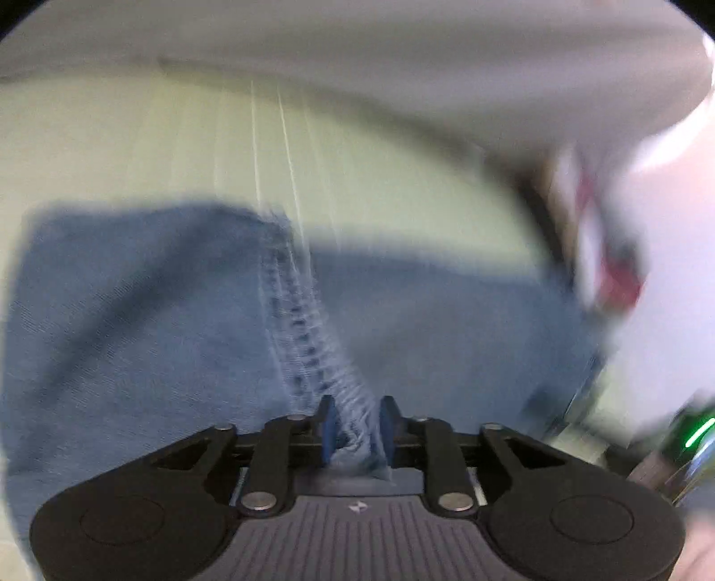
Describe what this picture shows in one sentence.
A black gripper is positioned over a blue denim garment lying on a pale yellowish surface, with a blurry background.
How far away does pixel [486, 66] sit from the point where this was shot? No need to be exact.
approx. 37 cm
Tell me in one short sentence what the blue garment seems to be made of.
It seems to be made of denim.
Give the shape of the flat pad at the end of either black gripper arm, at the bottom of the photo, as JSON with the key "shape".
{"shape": "round"}
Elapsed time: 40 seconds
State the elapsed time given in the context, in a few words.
40 seconds
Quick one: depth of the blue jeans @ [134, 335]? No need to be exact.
approx. 15 cm
